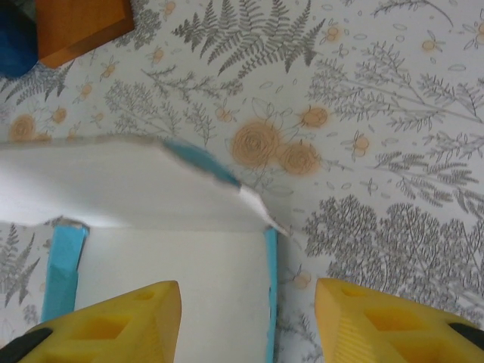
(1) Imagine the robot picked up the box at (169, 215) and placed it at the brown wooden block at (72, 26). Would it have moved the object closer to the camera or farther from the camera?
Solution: farther
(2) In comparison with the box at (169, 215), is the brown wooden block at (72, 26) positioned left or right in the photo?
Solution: left
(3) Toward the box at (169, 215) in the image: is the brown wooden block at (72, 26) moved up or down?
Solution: down
